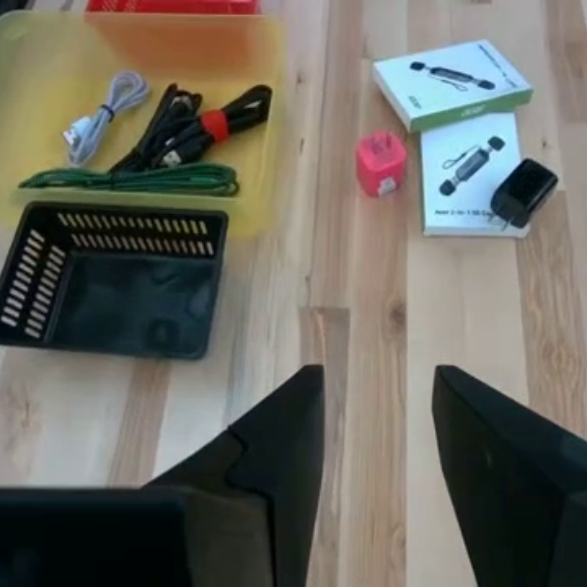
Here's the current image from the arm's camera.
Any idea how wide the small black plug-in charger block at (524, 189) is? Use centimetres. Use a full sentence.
The physical width of the small black plug-in charger block at (524, 189) comes out to 3.3 centimeters.

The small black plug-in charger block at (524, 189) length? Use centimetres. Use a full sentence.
In the real world, the longest dimension of the small black plug-in charger block at (524, 189) is about 4.9 centimeters.

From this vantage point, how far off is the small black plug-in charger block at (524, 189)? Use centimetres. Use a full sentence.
As far as I can tell, the small black plug-in charger block at (524, 189) is 39.3 centimeters from the camera.

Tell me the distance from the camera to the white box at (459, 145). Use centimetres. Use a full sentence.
Along the camera's viewing axis, the white box at (459, 145) is 44.7 centimeters out.

